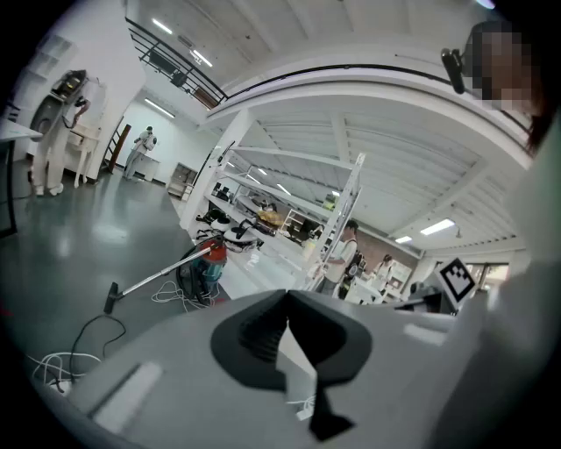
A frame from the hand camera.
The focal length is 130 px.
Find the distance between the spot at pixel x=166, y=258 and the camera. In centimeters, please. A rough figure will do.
113
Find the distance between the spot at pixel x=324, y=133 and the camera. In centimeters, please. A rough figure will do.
204
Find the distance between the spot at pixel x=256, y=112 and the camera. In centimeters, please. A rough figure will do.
186
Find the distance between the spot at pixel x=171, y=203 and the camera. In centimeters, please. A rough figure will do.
278
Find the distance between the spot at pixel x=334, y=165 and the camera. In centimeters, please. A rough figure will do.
100
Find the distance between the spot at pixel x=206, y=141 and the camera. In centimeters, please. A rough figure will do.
411
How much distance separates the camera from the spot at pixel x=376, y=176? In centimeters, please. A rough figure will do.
237
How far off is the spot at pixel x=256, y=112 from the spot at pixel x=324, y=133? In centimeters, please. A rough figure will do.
126
